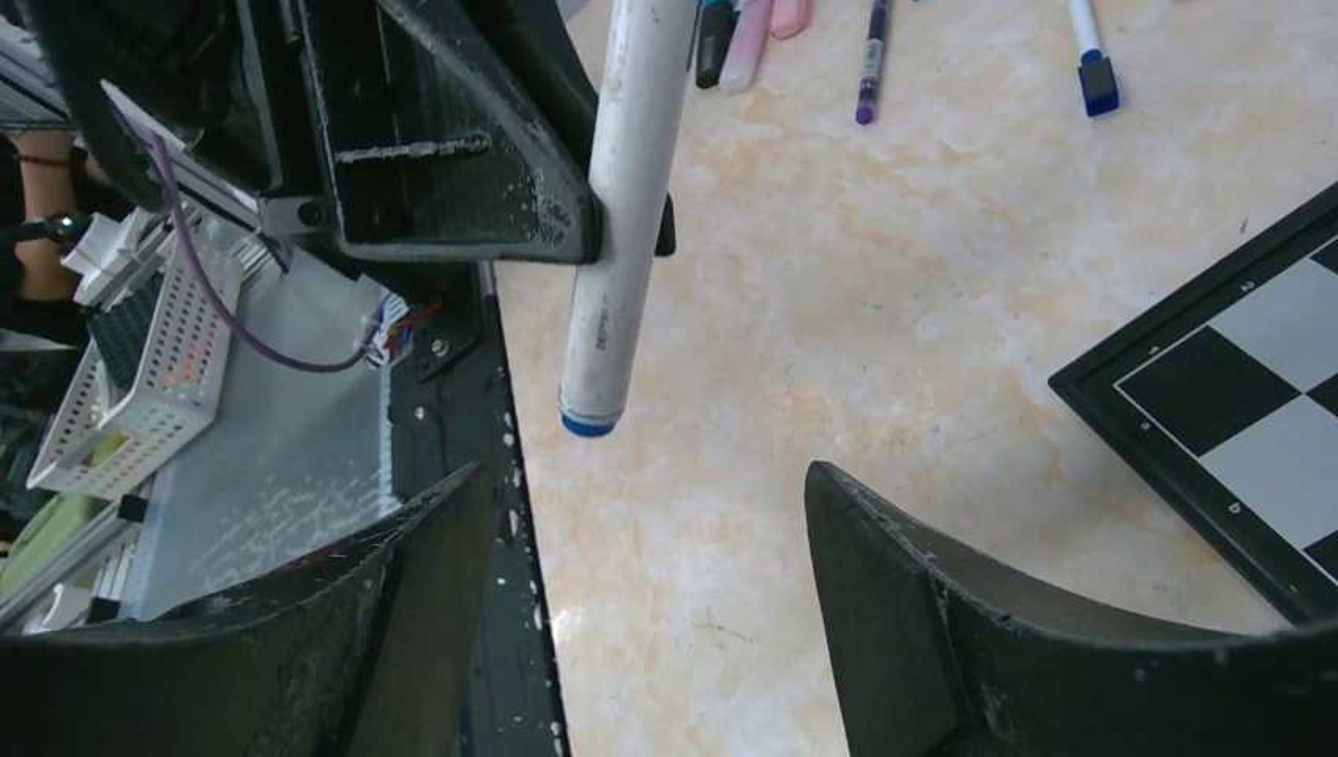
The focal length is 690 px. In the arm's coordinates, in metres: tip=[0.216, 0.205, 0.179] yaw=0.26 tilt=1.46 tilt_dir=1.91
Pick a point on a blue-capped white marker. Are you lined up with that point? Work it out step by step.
Blue-capped white marker: at (1094, 63)
Spot straight below the gripper: (884, 630)
Error right in the image ≈ 0.145 m
Error up in the image ≈ 0.231 m
Image right, in the arm's axes = (cos(yaw), sin(yaw)) = (cos(0.26), sin(0.26)) = (0.966, 0.257)
Image up, in the arm's axes = (-sin(yaw), cos(yaw)) = (-0.257, 0.966)
Move = error right × image right + error up × image up = 0.145 × (0.966, 0.257) + 0.231 × (-0.257, 0.966) = (0.081, 0.260) m
Goal = tip + move = (0.216, 0.205) + (0.081, 0.260) = (0.297, 0.465) m
Length of the move = √(0.081² + 0.260²) = 0.272 m
Lined up (within 0.02 m)? 0.272 ≥ 0.02, so no
